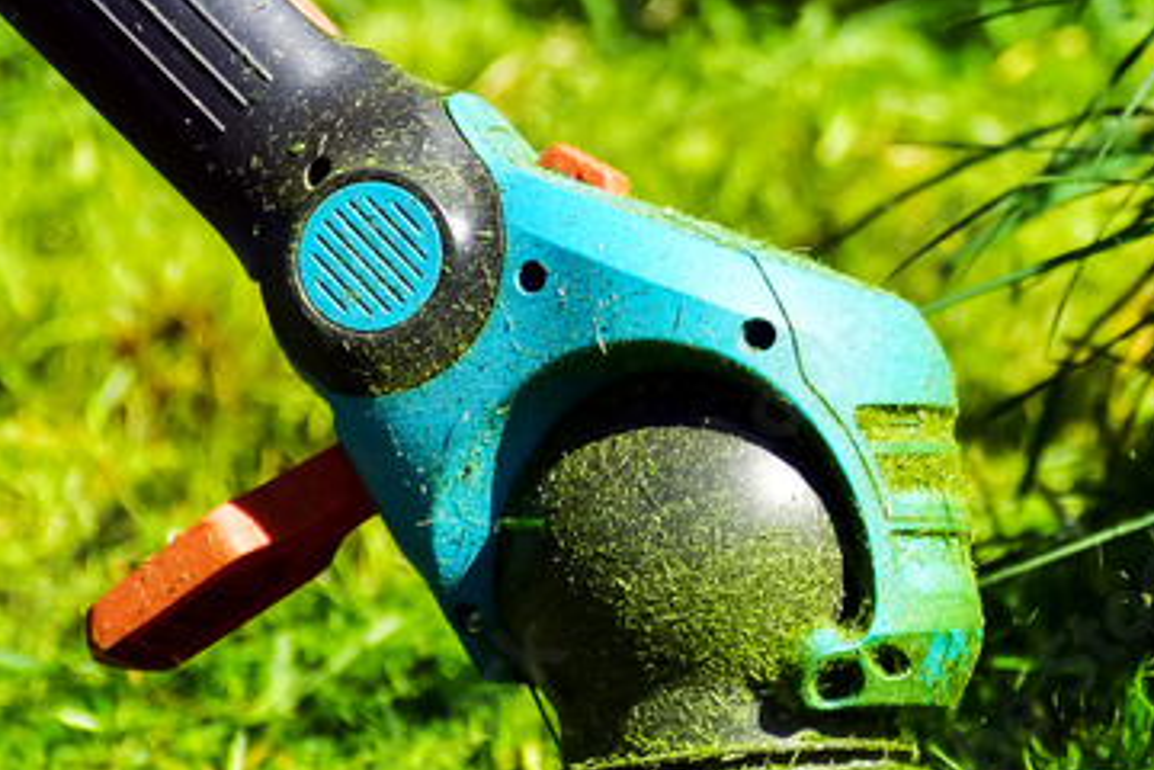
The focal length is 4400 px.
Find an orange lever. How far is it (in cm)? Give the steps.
Location: (229, 566)
Edges: (91, 656), (360, 479)
Size in pixels = √((360 − 91)² + (656 − 479)²) = 322 px
True size ≈ 8.3 cm
Distance from the camera = focal length × true size ÷ size in pixels = 4400 × 8.3 ÷ 322 = 113.4 cm
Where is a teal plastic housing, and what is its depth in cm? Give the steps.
Location: (716, 338)
Edges: (325, 396), (966, 530)
Size in pixels = √((966 − 325)² + (530 − 396)²) = 655 px
True size ≈ 16.5 cm
Distance from the camera = focal length × true size ÷ size in pixels = 4400 × 16.5 ÷ 655 = 110.8 cm
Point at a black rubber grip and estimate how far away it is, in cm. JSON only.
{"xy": [184, 36], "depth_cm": 112.1}
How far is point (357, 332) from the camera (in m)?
1.111
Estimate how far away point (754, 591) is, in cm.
109.5
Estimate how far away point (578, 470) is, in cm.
110.9
